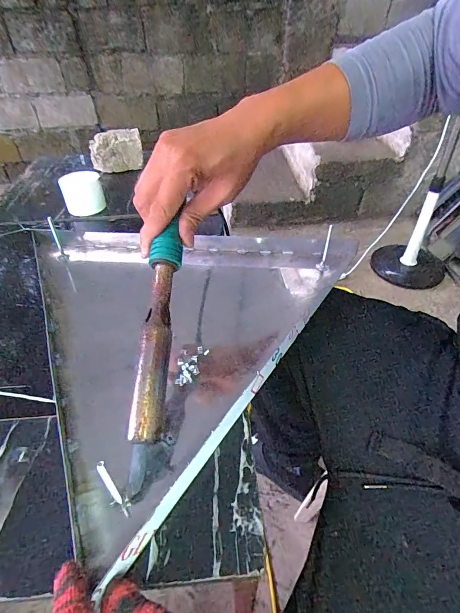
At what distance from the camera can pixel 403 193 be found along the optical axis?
171.5 centimetres

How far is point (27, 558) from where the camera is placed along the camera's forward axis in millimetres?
237

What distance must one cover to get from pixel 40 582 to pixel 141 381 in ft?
0.45

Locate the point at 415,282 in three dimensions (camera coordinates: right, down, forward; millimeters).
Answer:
(732, -98, 1406)

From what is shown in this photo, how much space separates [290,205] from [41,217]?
135.9cm

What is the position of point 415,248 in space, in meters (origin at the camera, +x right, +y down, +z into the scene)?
(0.725, -0.228, 1.392)

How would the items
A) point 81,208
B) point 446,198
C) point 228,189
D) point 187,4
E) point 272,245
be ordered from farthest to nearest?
1. point 187,4
2. point 446,198
3. point 81,208
4. point 272,245
5. point 228,189

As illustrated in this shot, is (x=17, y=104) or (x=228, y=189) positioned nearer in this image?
(x=228, y=189)

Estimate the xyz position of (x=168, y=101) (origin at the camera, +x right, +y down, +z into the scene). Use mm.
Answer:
(-450, -1490, 2503)

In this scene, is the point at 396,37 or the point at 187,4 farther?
the point at 187,4

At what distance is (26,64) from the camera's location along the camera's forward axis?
201.7 centimetres

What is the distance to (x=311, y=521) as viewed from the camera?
0.78 m

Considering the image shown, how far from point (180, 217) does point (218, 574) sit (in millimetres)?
273

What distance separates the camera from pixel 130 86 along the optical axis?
2.27 meters

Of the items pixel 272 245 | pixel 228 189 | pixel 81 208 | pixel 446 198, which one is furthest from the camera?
pixel 446 198

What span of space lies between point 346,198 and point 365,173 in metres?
0.13

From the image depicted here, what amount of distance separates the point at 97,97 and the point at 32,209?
6.902 feet

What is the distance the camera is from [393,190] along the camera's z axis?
5.604 feet

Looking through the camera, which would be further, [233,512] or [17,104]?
[17,104]

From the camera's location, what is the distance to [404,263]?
1.44 metres

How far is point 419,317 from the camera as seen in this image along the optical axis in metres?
0.49

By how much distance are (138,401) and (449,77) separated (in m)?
0.42

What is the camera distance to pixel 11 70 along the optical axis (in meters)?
2.05
